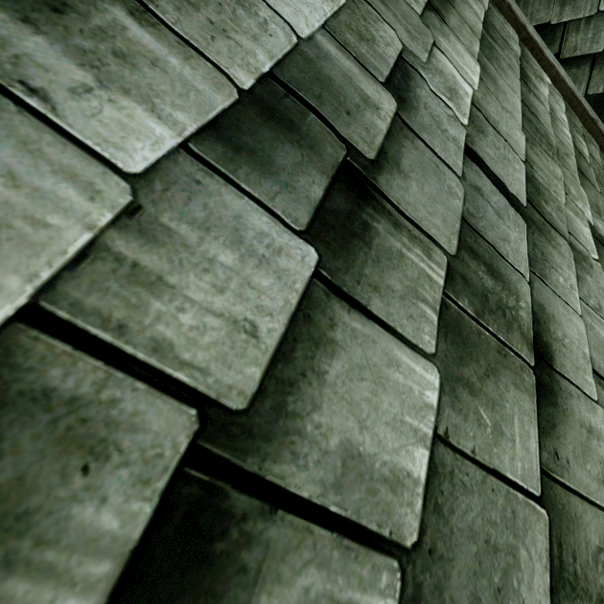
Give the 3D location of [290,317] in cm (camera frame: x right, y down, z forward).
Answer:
(-4, 5, 106)

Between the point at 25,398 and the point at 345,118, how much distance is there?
5.71 feet

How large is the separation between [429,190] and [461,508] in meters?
1.62

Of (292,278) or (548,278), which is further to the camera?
(548,278)

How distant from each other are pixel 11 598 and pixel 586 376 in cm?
303

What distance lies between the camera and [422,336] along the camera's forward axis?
138cm

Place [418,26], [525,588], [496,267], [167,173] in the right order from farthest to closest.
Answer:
[418,26] → [496,267] → [525,588] → [167,173]

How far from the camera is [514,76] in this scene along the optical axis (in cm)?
400

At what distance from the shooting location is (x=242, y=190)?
112 cm

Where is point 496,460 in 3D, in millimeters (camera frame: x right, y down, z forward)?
(873, 713, 1379)

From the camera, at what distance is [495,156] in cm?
265

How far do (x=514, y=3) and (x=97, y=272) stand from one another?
7.66 metres

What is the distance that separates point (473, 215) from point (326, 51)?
53.5 inches

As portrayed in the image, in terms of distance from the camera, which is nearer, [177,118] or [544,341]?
[177,118]

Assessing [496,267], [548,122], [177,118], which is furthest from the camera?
[548,122]

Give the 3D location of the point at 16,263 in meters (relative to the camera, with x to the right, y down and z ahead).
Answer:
(-0.66, -0.09, 0.71)

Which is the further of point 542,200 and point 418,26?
point 542,200

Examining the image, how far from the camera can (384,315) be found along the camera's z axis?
130 centimetres

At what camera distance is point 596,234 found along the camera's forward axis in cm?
365

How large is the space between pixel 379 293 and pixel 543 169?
10.9 feet

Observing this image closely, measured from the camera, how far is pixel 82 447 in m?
0.67

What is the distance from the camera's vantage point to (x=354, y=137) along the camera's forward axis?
5.29 feet

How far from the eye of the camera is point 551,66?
5.23m
